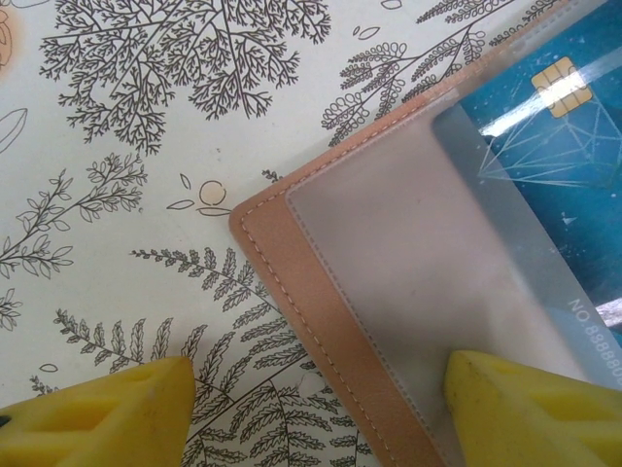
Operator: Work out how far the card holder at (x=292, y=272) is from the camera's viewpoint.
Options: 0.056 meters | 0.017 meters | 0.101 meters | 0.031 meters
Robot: 0.101 meters
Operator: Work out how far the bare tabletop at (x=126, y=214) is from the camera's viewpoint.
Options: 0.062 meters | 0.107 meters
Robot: 0.107 meters
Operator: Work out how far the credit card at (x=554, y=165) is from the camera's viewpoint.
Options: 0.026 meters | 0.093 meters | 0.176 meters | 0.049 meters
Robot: 0.093 meters
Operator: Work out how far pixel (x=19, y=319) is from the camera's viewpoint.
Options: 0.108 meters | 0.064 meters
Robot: 0.108 meters
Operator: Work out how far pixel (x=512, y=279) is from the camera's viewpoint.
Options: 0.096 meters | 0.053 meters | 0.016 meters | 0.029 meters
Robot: 0.096 meters
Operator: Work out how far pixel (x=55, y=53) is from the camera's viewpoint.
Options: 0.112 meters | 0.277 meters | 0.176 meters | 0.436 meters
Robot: 0.112 meters
